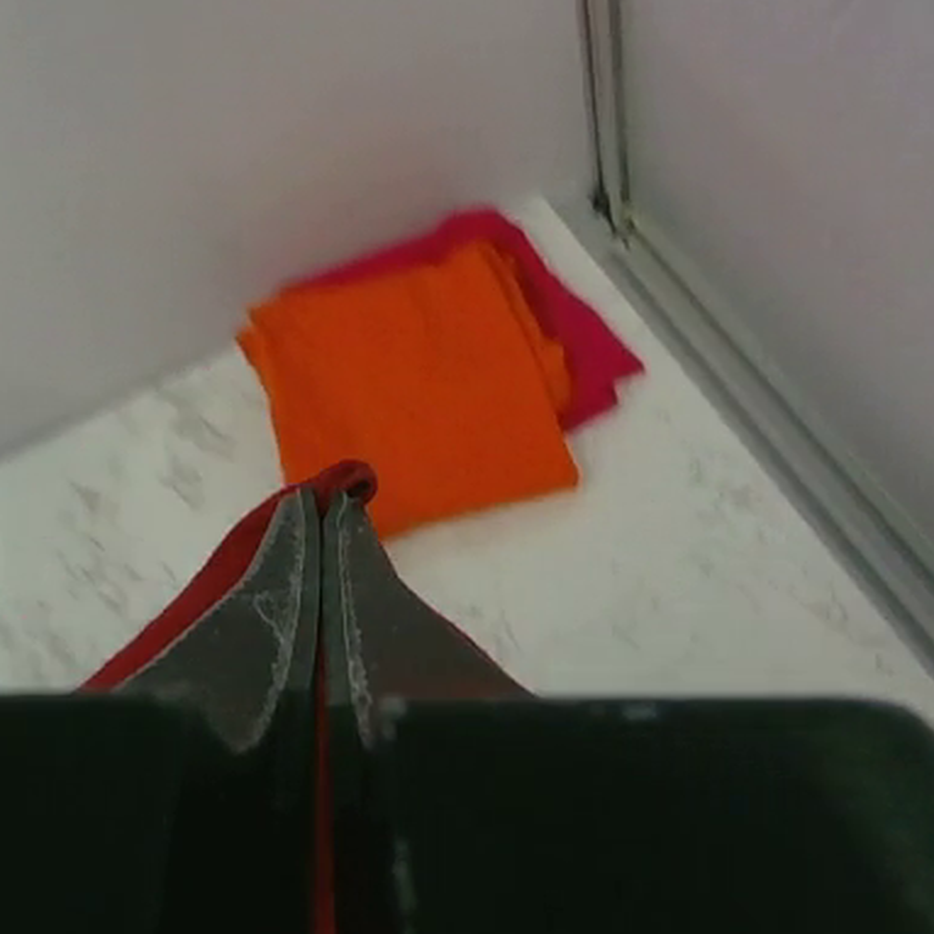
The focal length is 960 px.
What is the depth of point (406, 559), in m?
0.654
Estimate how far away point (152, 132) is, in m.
0.642
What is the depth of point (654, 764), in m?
0.032
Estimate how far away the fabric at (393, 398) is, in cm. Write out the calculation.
Actual size ≈ 20.6 cm
Opposite edges: (276, 430), (561, 353)
Size in pixels = √((561 - 276)² + (430 - 353)²) = 295 px
Depth = focal length · actual size / size in pixels = 960 · 20.6 / 295 = 67.0 cm
